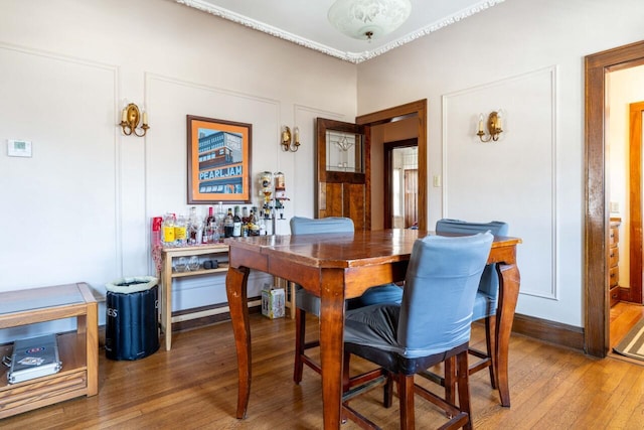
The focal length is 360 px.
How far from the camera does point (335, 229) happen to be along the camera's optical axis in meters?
2.34

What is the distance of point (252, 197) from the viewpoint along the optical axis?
3574mm

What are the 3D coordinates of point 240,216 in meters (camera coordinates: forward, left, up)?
(3.45, 0.78, -0.01)

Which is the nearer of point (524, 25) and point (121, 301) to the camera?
point (121, 301)

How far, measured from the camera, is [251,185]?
3557 mm

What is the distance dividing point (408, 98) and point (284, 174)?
5.12 ft

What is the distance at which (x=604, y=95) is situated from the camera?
8.29 feet

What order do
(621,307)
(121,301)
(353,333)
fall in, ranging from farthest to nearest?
(621,307) → (121,301) → (353,333)

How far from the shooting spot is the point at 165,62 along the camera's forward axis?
3.06m

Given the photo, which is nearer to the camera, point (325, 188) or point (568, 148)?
point (568, 148)

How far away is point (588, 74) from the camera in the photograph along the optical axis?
2.60 meters

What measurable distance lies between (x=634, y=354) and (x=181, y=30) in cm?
435

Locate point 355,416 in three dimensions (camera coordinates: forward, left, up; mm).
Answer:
(1473, -139, -828)

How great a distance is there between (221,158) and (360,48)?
207cm

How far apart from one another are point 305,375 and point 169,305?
3.75ft

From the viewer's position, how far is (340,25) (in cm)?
228

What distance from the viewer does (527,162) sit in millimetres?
2945

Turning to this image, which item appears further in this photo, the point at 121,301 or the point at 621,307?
the point at 621,307

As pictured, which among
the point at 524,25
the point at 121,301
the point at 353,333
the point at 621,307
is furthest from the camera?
the point at 621,307

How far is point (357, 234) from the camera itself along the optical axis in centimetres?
220

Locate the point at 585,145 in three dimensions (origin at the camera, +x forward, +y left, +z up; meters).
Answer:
(2.62, -1.92, 0.51)

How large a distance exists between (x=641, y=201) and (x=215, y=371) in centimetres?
436

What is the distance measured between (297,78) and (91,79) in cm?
197
